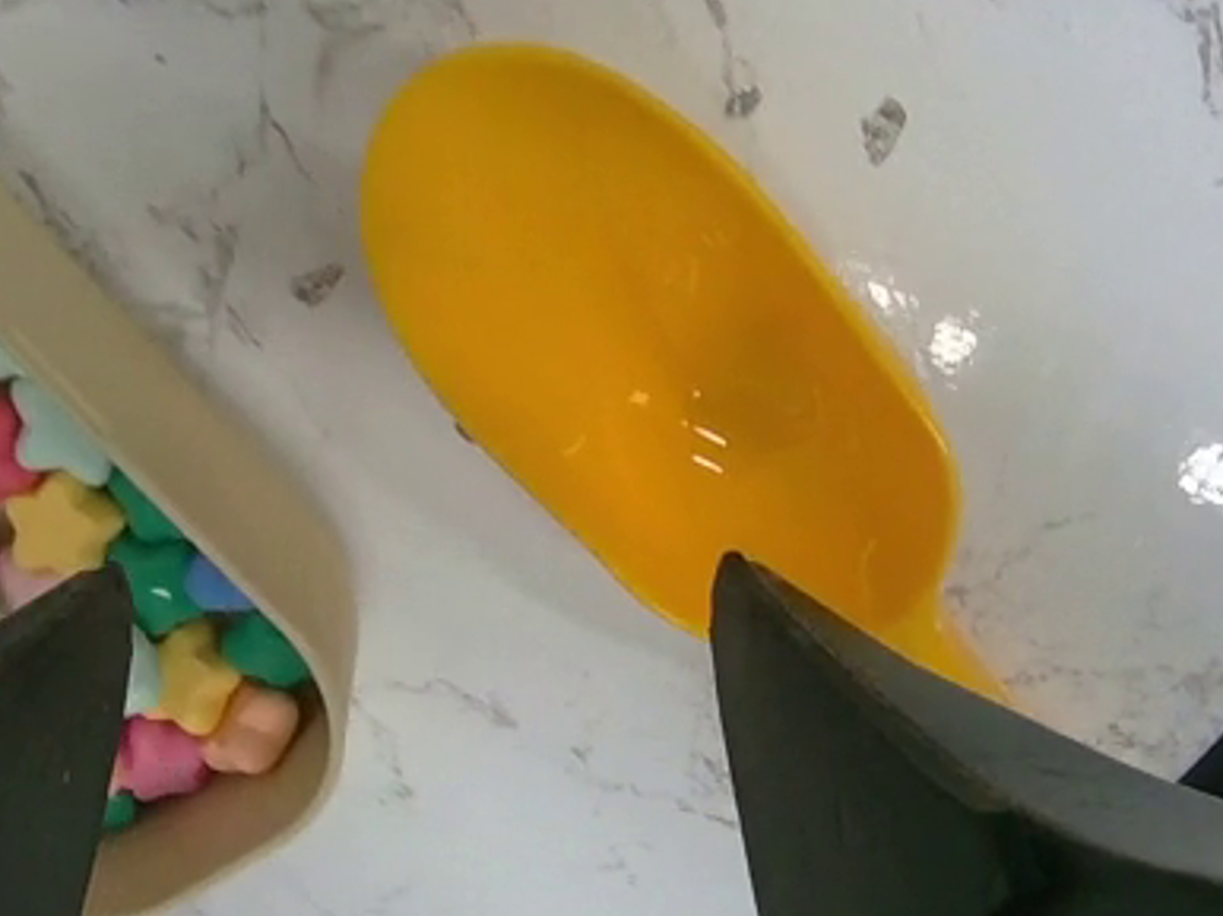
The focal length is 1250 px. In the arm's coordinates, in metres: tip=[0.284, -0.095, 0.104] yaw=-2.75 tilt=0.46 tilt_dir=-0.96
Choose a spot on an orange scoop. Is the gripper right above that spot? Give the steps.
Orange scoop: at (597, 293)
Spot straight below the gripper: (452, 420)
Offset right in the image ≈ 0.021 m
Offset up in the image ≈ 0.013 m
Image right, in the arm's axes = (cos(yaw), sin(yaw)) = (cos(-2.75), sin(-2.75)) = (-0.924, -0.382)
Image up, in the arm's axes = (-sin(yaw), cos(yaw)) = (0.382, -0.924)
Move = offset right × image right + offset up × image up = 0.021 × (-0.924, -0.382) + 0.013 × (0.382, -0.924) = (-0.014, -0.020) m
Target = tip + move = (0.284, -0.095) + (-0.014, -0.020) = (0.270, -0.115) m
Length of the move = √((-0.014)² + (-0.020)²) = 0.024 m
Lined up (within 0.02 m)? 0.024 ≥ 0.02, so no
